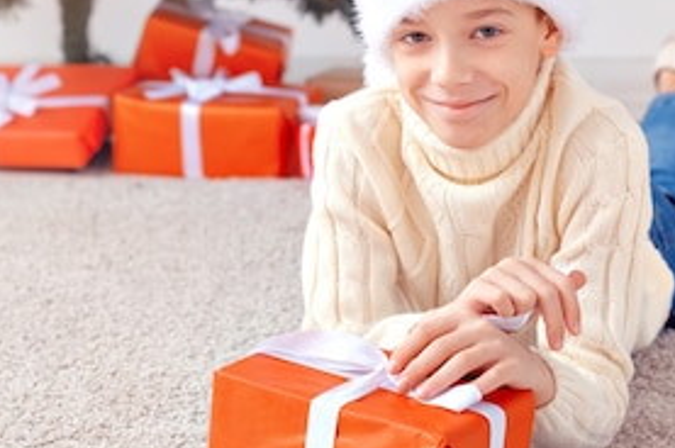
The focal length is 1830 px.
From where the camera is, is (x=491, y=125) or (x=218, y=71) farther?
(x=218, y=71)

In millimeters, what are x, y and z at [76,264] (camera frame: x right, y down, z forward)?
(-324, 50, 2266)

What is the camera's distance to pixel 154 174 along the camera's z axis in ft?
9.11

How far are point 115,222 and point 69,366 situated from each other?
606 mm

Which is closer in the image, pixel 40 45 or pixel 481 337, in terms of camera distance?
pixel 481 337

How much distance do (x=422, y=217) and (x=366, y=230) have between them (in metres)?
0.06

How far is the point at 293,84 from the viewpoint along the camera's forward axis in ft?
10.0

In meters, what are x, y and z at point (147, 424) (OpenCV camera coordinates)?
(-0.18, 0.19, 1.72)

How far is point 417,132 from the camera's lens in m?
1.64

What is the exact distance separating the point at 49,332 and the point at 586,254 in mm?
660

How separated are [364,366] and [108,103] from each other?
1.49 m

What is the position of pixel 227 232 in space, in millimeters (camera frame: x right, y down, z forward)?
(-146, 11, 2430)

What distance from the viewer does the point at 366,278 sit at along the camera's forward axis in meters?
1.64

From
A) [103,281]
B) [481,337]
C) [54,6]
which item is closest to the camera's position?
[481,337]

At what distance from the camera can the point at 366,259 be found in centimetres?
164

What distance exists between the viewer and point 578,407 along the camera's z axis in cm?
157

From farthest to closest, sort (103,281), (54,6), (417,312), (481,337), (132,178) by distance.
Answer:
(54,6) > (132,178) > (103,281) > (417,312) > (481,337)

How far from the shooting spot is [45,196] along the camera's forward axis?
2.60 metres

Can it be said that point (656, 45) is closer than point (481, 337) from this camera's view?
No

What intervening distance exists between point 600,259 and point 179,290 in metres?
0.69

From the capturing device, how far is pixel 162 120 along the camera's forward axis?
2748 mm

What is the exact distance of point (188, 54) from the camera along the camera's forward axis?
2.93 meters

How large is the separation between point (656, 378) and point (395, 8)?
55 cm
